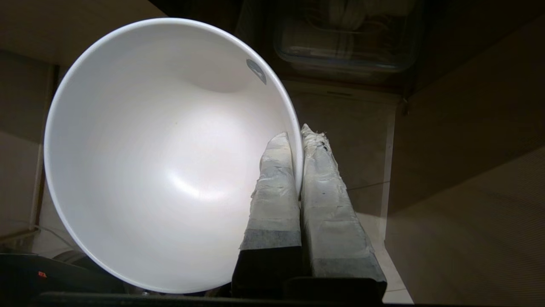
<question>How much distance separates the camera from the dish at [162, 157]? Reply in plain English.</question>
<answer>16.1 centimeters or so.</answer>
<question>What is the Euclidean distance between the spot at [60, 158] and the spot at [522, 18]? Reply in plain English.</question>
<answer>It's about 39.5 centimeters.</answer>
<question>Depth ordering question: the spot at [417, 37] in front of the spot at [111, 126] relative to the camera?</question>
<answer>no</answer>
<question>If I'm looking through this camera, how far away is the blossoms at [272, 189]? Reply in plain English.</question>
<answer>I don't see any blossoms in this image.</answer>
